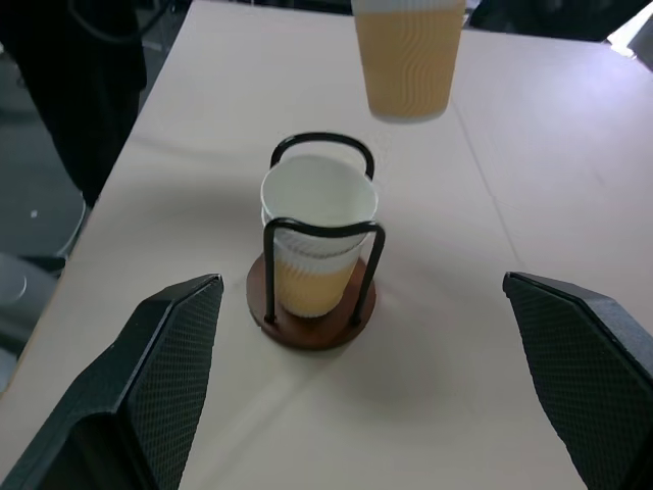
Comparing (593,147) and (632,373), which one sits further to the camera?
(593,147)

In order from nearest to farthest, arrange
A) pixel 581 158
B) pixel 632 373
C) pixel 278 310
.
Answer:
pixel 632 373, pixel 278 310, pixel 581 158

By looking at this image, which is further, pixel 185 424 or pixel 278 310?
pixel 278 310

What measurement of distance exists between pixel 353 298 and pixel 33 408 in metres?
0.238

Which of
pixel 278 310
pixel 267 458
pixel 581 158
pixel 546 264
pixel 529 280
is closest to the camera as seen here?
pixel 529 280

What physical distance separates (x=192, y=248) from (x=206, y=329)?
28.1 centimetres

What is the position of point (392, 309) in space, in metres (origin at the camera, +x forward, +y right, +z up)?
(0.334, 0.058, -0.054)

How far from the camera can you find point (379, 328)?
32.3cm

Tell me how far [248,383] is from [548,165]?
1.430 ft

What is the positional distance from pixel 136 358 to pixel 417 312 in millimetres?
296

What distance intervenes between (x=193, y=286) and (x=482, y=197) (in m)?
0.411

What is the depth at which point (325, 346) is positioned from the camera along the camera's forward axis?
0.990 feet

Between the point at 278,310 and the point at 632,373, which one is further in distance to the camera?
the point at 278,310

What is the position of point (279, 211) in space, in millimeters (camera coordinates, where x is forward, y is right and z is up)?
(270, -29, 22)

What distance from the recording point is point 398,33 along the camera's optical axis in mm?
234

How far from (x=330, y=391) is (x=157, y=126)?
0.354 metres

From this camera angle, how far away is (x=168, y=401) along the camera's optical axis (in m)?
0.070

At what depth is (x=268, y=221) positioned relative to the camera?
0.252 meters

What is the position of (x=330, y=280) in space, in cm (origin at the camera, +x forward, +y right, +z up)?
(26.3, 0.5, -2.3)

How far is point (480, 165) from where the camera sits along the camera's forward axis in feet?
1.552

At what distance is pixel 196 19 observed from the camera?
629 millimetres

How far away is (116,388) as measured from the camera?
0.193ft

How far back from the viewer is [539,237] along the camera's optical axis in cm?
41.0
